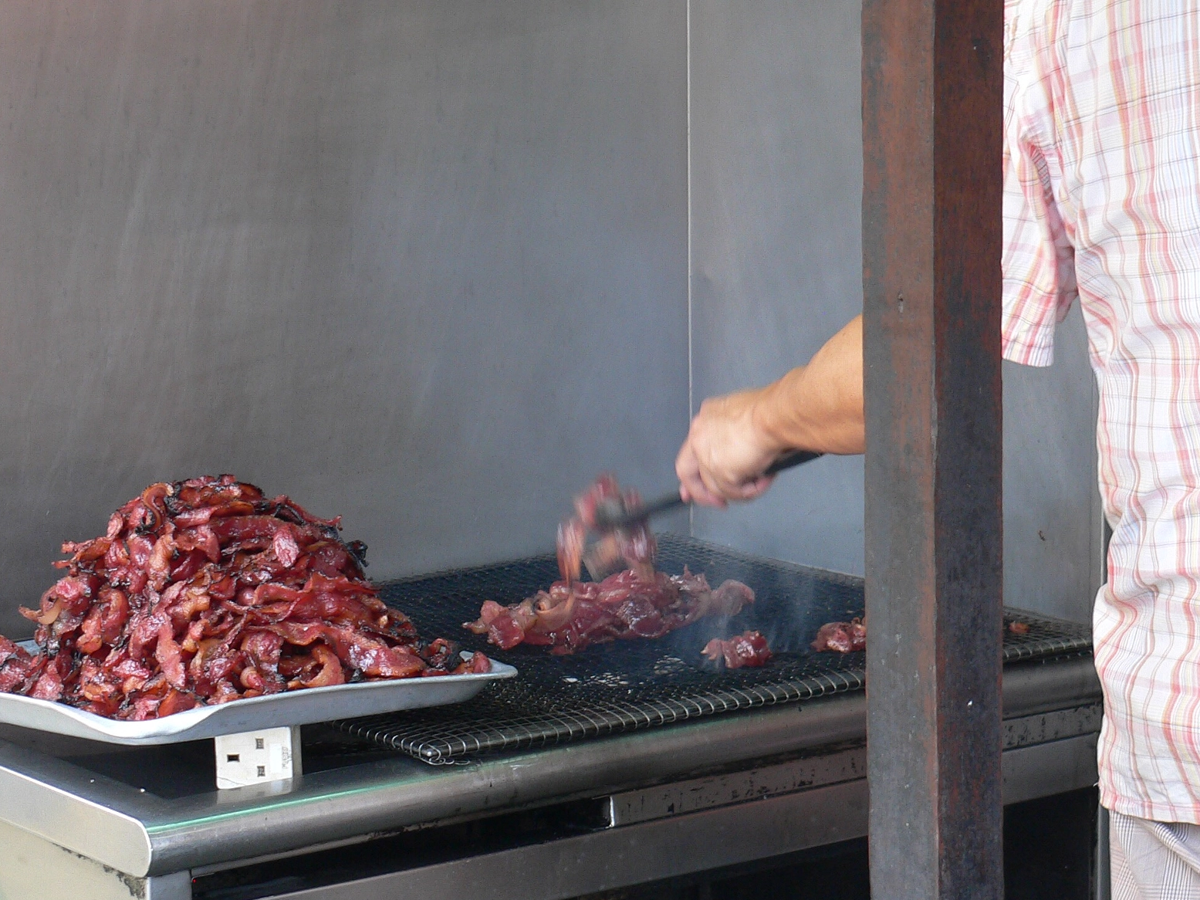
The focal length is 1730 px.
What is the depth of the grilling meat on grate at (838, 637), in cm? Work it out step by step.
Opposite edges: (812, 641), (866, 633)
Physical span: about 8.3 cm
Apparent span = sqrt((866 - 812)^2 + (641 - 633)^2) = 55 px
Distance = focal length * physical span / apparent span = 1730 * 8.3 / 55 = 261.1 cm
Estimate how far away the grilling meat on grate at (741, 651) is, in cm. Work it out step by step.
Opposite edges: (703, 655), (766, 641)
Physical span: about 9.7 cm
Apparent span = sqrt((766 - 703)^2 + (655 - 641)^2) = 65 px
Distance = focal length * physical span / apparent span = 1730 * 9.7 / 65 = 258.2 cm
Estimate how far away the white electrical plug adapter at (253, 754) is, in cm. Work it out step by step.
Opposite edges: (215, 763), (300, 751)
Physical span: about 10.4 cm
Apparent span = sqrt((300 - 215)^2 + (763 - 751)^2) = 86 px
Distance = focal length * physical span / apparent span = 1730 * 10.4 / 86 = 209.2 cm
